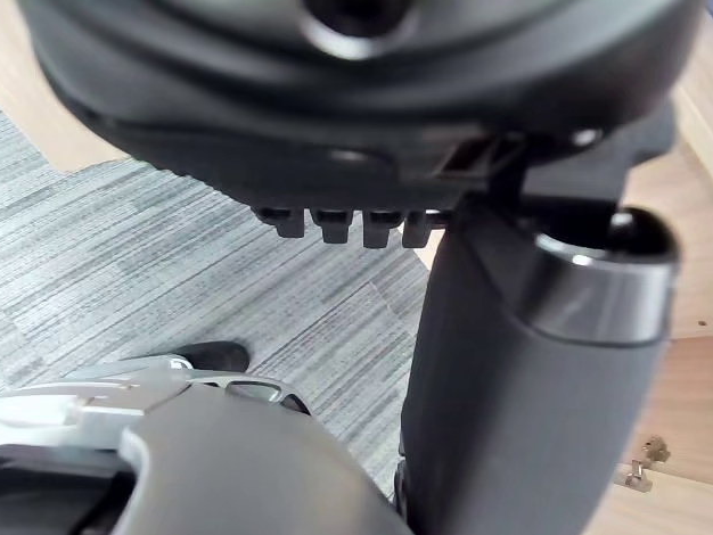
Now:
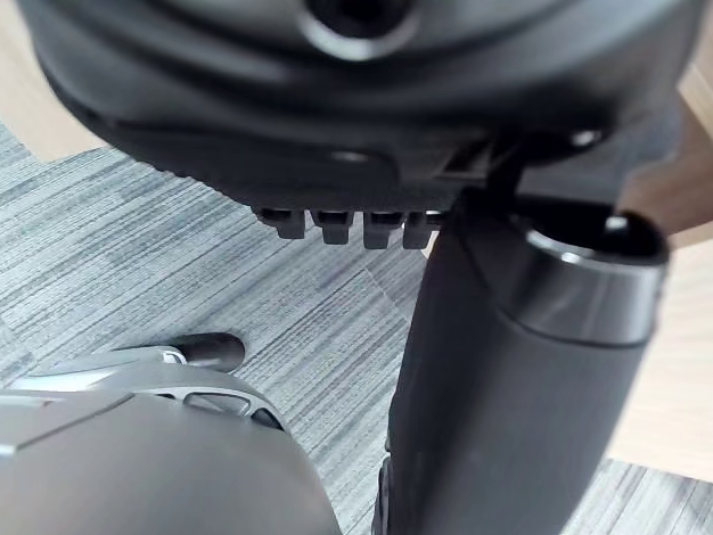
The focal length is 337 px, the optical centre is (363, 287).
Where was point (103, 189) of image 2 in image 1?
[117, 198]
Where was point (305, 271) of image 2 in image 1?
[311, 283]
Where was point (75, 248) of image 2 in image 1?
[88, 256]
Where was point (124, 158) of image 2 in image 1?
[139, 169]
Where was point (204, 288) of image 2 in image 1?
[212, 297]
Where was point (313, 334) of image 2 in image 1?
[317, 344]
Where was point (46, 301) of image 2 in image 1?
[58, 307]
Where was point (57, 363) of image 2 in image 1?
[67, 369]
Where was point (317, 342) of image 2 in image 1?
[320, 352]
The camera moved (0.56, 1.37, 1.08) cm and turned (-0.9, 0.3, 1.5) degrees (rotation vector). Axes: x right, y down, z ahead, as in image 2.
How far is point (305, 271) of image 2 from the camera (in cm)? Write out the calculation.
Match in image 1: (311, 283)
Lens distortion: small
With the camera's turn undone = (311, 283) rotated by (0.9, -0.3, -1.5) degrees = (309, 279)
Disparity in y = 279 - 271 = 8 px, too small to triangulate
Estimated depth: about 60.0 cm
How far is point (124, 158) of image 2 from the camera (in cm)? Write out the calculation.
Match in image 1: (139, 169)
Lens distortion: small
With the camera's turn undone = (139, 169) rotated by (0.9, -0.3, -1.5) degrees = (132, 169)
Disparity in y = 169 - 158 = 11 px
Pixels from centre = 169 - 287 = -118 px
Depth = (focal length * move down - pixels from centre * move ahead) / disparity = (337 * 1.37 - (-118) * 1.08) / 11 = (461.69 - (-127.44)) / 11 = 589.13 / 11 = 53.6 cm
